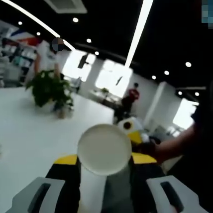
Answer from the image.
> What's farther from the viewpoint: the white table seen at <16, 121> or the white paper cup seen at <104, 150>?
That's the white table.
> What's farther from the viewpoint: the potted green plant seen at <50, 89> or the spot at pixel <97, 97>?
That's the spot at pixel <97, 97>.
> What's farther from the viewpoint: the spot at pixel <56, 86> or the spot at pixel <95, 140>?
That's the spot at pixel <56, 86>.
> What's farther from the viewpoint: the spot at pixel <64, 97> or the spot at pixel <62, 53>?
That's the spot at pixel <62, 53>.
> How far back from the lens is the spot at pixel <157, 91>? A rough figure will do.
516 centimeters from the camera.
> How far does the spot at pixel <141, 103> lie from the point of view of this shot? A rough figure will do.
About 543 centimeters.
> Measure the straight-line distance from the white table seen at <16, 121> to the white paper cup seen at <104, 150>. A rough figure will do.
Roughly 62 centimeters in a straight line.
